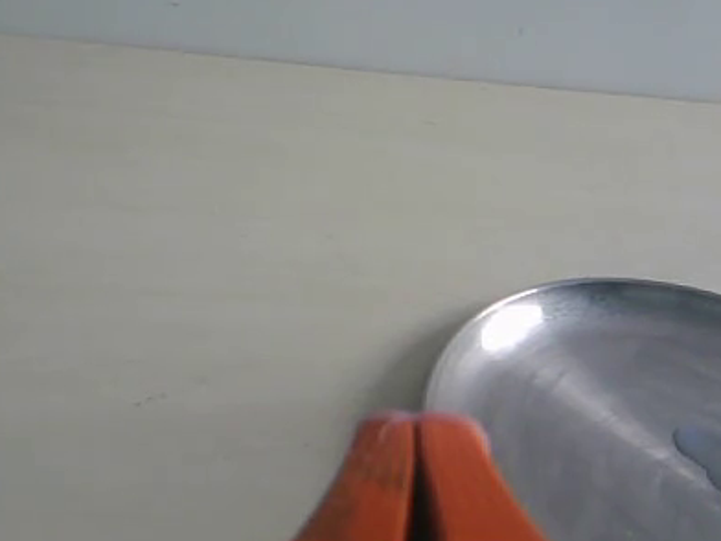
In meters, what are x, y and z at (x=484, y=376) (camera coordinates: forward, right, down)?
(0.407, 0.056, 0.048)

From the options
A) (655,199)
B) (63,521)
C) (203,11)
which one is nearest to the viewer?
(63,521)

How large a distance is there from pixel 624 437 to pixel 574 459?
2.9 cm

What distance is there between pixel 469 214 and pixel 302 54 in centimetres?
22.6

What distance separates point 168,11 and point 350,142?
0.173 meters

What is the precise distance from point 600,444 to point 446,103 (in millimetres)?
351

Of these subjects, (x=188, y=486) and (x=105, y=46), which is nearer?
(x=188, y=486)

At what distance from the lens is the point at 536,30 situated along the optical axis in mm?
702

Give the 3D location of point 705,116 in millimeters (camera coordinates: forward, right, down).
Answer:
(720, 280, -125)

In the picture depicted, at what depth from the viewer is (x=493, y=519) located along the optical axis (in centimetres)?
9.1

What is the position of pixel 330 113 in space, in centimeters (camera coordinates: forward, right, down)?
(62.8, -2.1, -10.9)

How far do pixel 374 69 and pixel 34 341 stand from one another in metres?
0.386

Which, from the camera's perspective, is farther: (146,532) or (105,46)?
(105,46)

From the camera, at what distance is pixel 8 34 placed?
655mm

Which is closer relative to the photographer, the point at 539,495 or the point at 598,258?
the point at 539,495

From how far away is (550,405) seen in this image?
0.399 meters

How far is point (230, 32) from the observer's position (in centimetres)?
66.9

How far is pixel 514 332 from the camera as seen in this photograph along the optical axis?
432 millimetres

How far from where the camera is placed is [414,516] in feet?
0.325

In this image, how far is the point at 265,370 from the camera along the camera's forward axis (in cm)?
40.4

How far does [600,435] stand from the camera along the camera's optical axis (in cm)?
38.8

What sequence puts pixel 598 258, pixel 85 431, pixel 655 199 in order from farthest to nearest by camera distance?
pixel 655 199, pixel 598 258, pixel 85 431

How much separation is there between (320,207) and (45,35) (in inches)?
10.69
